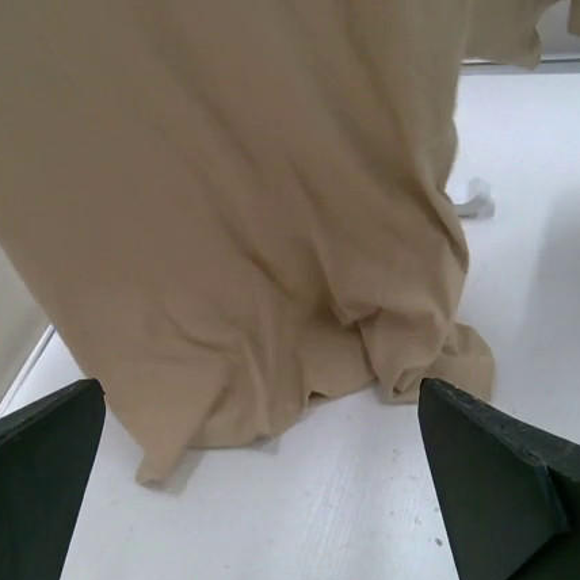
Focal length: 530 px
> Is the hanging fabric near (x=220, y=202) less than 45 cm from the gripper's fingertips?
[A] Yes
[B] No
[A] Yes
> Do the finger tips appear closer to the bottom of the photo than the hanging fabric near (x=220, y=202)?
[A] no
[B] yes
[B] yes
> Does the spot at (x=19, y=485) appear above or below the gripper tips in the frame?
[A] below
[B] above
[A] below
